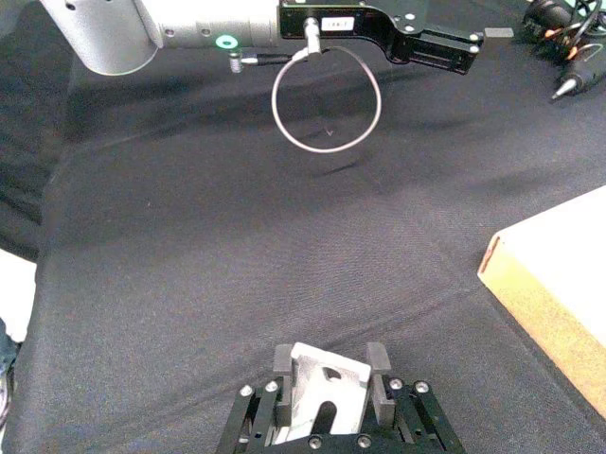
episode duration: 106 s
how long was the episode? 106 s
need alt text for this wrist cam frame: A gripper holds a silver metal part over a black cloth, with a robot arm at the top and a box at the right.
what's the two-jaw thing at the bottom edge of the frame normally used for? gripping and holding objects
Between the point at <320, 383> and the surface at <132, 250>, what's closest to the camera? point at <320, 383>
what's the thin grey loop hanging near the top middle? a cable
